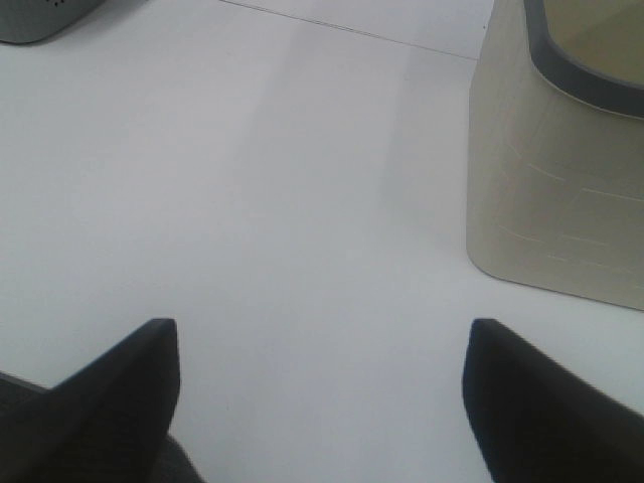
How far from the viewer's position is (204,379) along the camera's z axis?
355 mm

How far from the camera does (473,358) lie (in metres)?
0.116

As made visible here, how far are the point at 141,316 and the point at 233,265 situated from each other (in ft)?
0.266

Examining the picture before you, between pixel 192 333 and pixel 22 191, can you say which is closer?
pixel 192 333

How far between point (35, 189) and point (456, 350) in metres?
0.385

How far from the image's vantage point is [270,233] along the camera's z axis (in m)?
0.443

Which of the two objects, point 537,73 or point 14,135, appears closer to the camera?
point 537,73

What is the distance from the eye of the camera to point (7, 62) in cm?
56.4

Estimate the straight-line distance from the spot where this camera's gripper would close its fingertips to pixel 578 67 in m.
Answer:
0.239

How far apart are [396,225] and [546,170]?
0.157m

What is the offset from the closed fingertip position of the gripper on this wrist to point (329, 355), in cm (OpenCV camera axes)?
(0.5, 6.6, 25.4)

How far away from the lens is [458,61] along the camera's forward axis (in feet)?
2.131

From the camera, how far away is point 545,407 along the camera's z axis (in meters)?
0.085

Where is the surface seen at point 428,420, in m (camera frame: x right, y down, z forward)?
(0.073, 0.135, 0.350)

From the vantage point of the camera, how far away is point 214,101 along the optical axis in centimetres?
55.4

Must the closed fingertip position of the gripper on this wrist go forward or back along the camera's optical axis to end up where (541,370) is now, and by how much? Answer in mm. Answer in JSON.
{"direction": "back", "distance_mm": 27}

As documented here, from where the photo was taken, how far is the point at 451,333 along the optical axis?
39.6cm

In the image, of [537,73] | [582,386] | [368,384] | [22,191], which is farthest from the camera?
[22,191]

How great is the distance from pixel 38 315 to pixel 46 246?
6.5 centimetres

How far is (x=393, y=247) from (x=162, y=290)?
0.198 m

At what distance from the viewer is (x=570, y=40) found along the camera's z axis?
1.906ft

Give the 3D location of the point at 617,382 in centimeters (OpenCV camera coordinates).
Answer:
(22.1, 11.9, 38.1)

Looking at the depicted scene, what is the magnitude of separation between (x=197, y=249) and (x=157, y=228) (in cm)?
4.2

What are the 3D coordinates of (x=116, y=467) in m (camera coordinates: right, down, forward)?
(-0.035, 0.042, 0.087)

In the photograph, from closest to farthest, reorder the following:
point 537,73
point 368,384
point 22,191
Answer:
1. point 537,73
2. point 368,384
3. point 22,191

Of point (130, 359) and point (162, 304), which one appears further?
point (162, 304)

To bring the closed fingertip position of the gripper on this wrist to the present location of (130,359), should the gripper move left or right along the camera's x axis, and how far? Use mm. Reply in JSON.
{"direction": "left", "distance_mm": 36}
